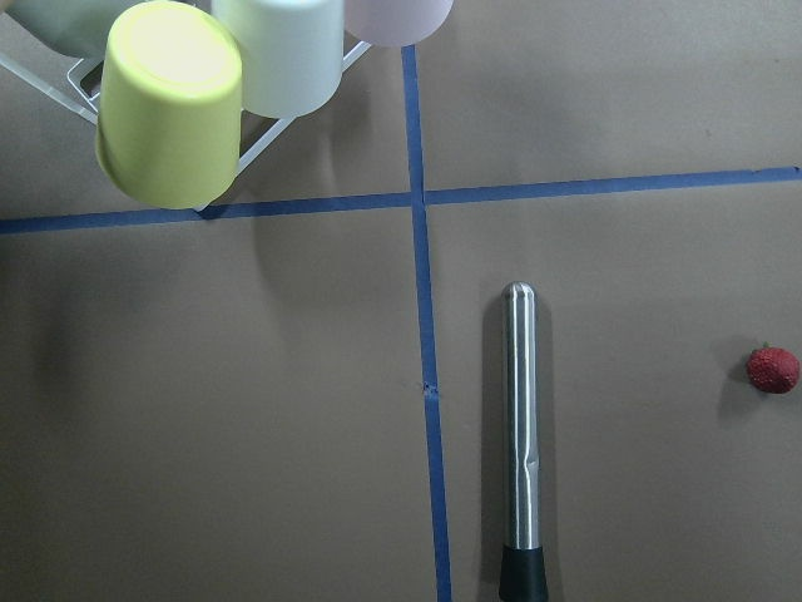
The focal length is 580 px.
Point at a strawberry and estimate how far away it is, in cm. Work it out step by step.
Position in the image: (772, 366)
Edges: (766, 392), (779, 349)
Span in the image = sqrt((779 - 766)**2 + (392 - 349)**2) = 45 px
Actual span ~ 2.9 cm
Depth = focal length * actual span / span in the image = 580 * 2.9 / 45 = 37.4 cm
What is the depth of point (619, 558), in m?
0.39
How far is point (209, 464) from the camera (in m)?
0.40
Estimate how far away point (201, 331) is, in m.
0.40
